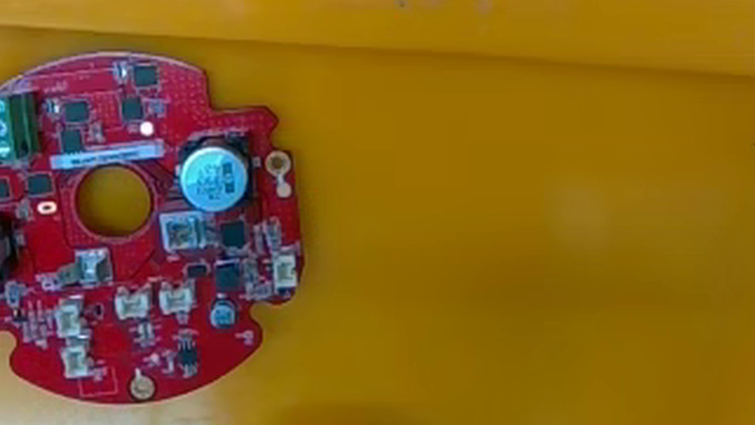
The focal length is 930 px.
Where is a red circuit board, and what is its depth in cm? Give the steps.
Location: (57, 278)
Endpoints: (97, 54), (133, 399)
Apparent size = √((133 − 97)² + (399 − 54)²) = 347 px
Actual size ≈ 9.1 cm
Depth = focal length × actual size ÷ apparent size = 930 × 9.1 ÷ 347 = 24.4 cm
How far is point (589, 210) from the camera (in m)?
0.251
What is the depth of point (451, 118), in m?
0.239
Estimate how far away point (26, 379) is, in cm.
24.1
